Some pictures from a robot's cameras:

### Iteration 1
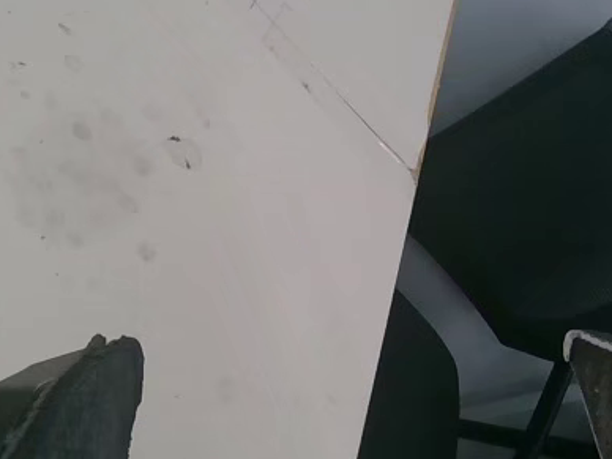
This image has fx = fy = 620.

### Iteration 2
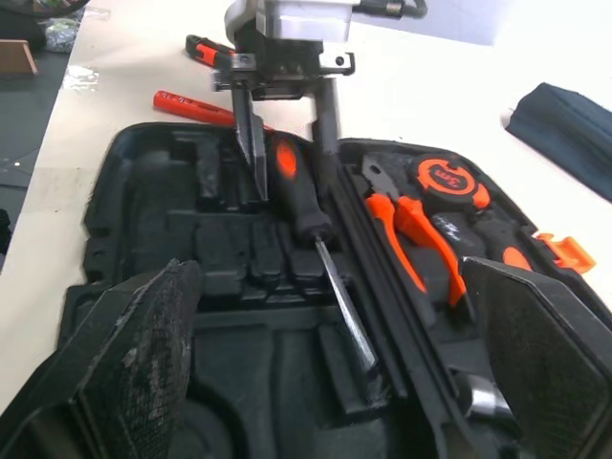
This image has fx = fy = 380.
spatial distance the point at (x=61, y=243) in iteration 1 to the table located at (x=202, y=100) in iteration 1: 112 mm
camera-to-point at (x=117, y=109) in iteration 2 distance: 314 mm
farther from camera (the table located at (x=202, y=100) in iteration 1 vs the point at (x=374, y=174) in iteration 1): the point at (x=374, y=174) in iteration 1
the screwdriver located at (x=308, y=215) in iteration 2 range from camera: 232 mm
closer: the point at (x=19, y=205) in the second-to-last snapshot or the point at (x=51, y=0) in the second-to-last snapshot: the point at (x=19, y=205) in the second-to-last snapshot
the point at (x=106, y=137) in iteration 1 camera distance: 250 mm
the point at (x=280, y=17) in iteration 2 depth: 169 mm
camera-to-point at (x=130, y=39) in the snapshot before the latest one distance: 281 mm
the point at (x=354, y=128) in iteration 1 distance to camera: 387 mm
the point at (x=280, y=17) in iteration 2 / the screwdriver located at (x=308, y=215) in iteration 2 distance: 108 mm
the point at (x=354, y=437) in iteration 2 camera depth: 161 mm
